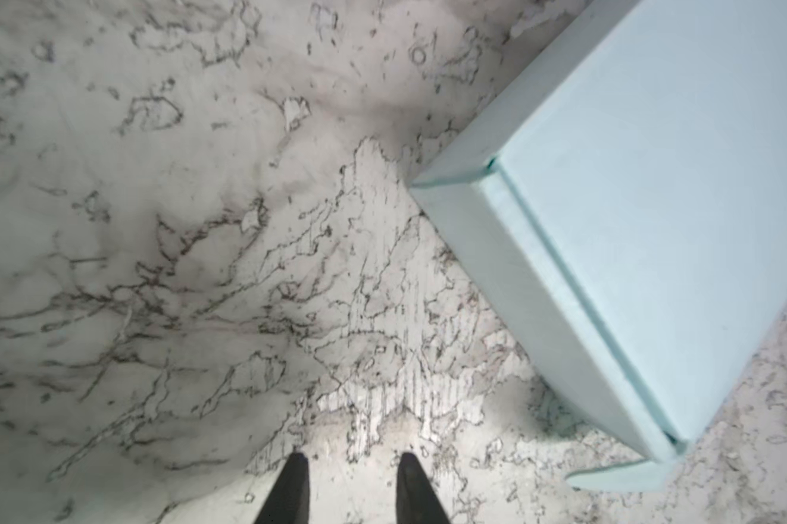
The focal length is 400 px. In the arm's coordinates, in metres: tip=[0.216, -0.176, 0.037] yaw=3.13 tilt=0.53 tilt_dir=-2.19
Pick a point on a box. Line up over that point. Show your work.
Box: pixel (636, 201)
Where the gripper would land: (311, 417)
Offset right in the picture ≈ 0.080 m
Offset up in the picture ≈ 0.063 m
Picture right, in the arm's axes = (cos(yaw), sin(yaw)) = (cos(3.13), sin(3.13)) = (-1.000, 0.012)
Picture up, in the arm's axes = (-sin(yaw), cos(yaw)) = (-0.012, -1.000)
Move = offset right * picture right + offset up * picture up = 0.080 * (-1.000, 0.012) + 0.063 * (-0.012, -1.000) = (-0.081, -0.062) m
Goal = tip + move = (0.216, -0.176) + (-0.081, -0.062) = (0.135, -0.238) m
Length of the move = sqrt((-0.081)^2 + (-0.062)^2) = 0.102 m
Lined up before the move (within 0.02 m)? 0.102 >= 0.02, so no
